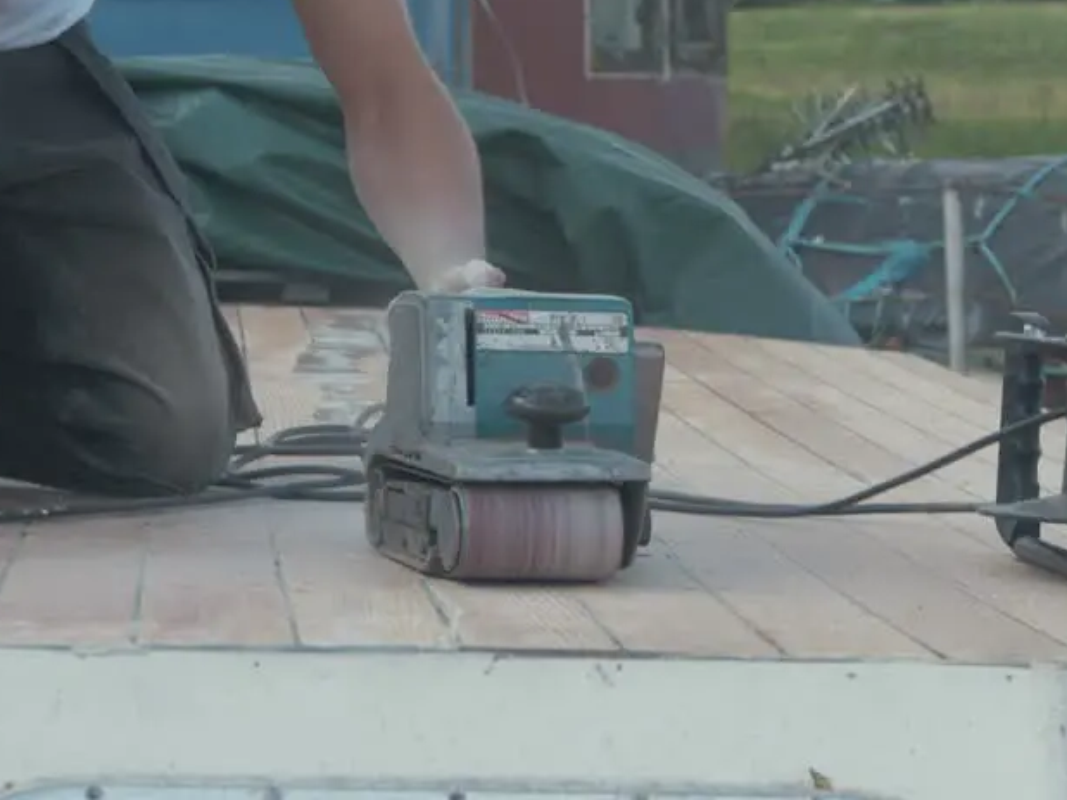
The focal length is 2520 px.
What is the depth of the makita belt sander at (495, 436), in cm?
215.8
